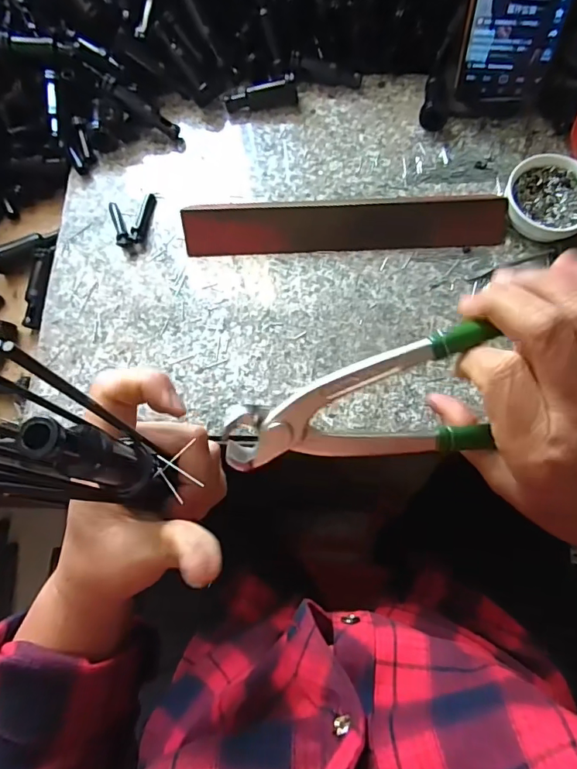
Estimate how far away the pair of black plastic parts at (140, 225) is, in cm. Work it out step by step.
Edges: (155, 195), (118, 245)
Actual span ≈ 5.3 cm
Span in the image = √((155 - 118)² + (245 - 195)²) = 62 px
Focal length ≈ 470 px
Depth = focal length · actual span / span in the image = 470 · 5.3 / 62 = 40.2 cm
